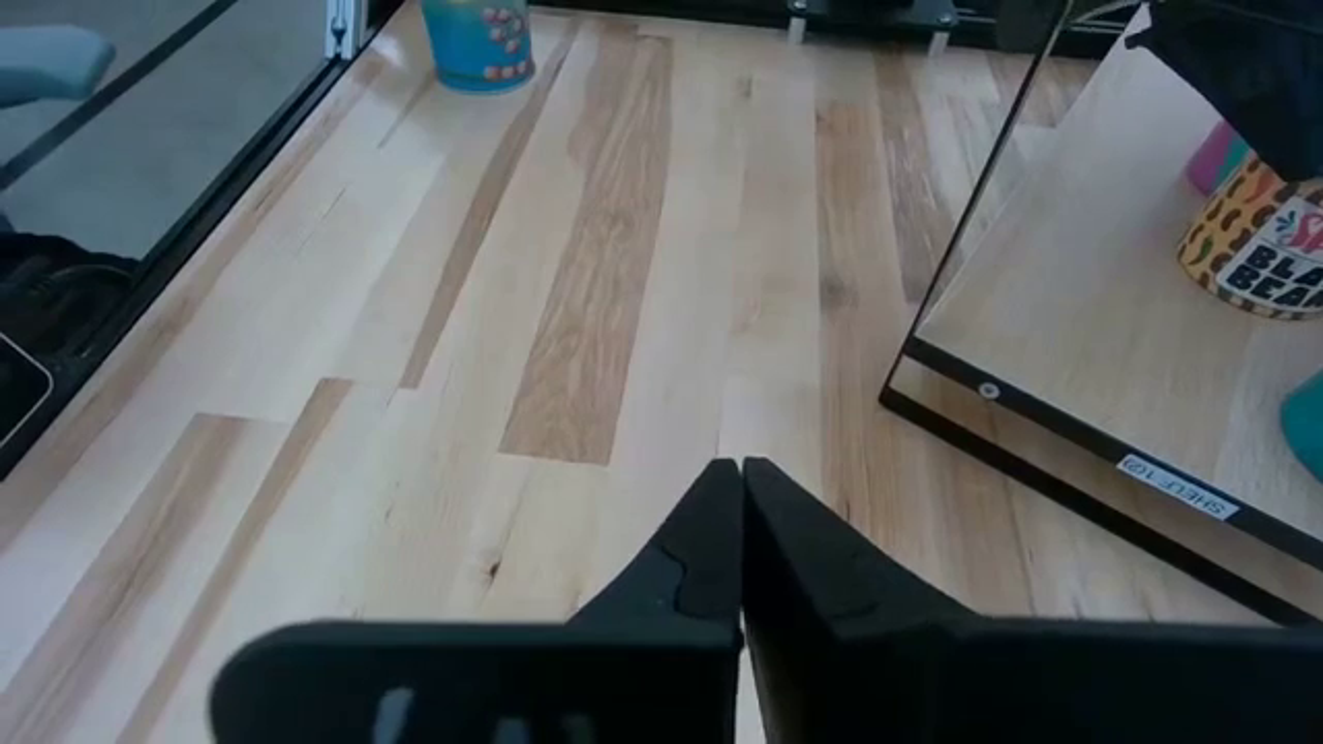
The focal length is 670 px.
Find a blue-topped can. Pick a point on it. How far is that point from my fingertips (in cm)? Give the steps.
Where the fingertips would meet: pixel (734, 491), depth ~ 10.9 cm
Blue-topped can: pixel (480, 38), depth ~ 43.3 cm
Forward = object depth - fingertip depth = 43.3 - 10.9 = 32.4 cm
Right of the fingertips ~ -13.4 cm
Down from the fingertips ~ -24.0 cm
Total distance = sqrt(forward**2 + right**2 + down**2) = sqrt(32.4**2 + (-13.4)**2 + (-24.0)**2) = 42.5 cm
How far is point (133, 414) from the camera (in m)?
0.286
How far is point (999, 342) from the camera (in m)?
0.276
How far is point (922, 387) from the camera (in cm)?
31.5
